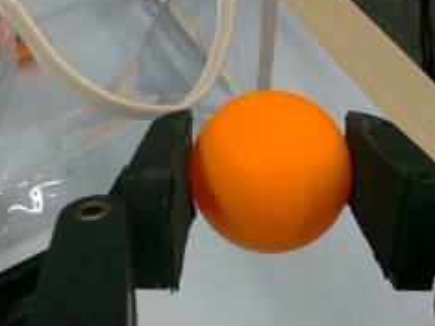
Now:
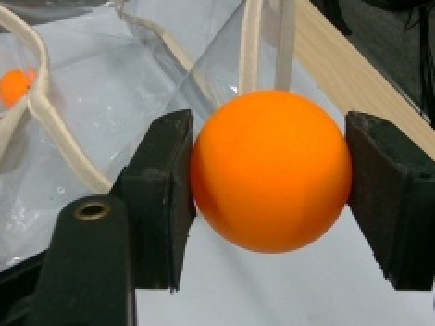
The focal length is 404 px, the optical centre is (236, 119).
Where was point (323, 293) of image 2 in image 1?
hidden
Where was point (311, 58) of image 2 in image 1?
[305, 9]
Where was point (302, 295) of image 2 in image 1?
hidden
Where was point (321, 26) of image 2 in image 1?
out of view
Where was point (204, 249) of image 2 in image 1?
hidden
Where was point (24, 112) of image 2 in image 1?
out of view
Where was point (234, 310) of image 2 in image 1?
[225, 247]
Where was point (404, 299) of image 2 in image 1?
hidden
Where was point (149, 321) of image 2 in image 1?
hidden
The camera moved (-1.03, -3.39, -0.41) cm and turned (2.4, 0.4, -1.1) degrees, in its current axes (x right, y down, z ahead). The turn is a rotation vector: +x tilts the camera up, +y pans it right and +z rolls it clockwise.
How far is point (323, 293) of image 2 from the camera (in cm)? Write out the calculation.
In image 1: hidden, so can't triangulate
Depth by eye ≈ 30.7 cm
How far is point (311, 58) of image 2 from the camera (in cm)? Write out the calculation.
In image 1: (305, 9)
Lens distortion: small
With the camera's turn undone = (305, 9) rotated by (-2.4, -0.4, 1.1) degrees = (303, 28)
Shift in y = 28 − 58 = -30 px
Pixels from centre = 28 − 119 = -91 px
Depth = (focal length × move down − pixels from centre × move ahead) ÷ shift = (404 × (-3.39) − (-91) × (-0.41)) ÷ (-30) = (-1369.56 − 37.31) ÷ (-30) = -1406.87 ÷ (-30) = 46.9 cm
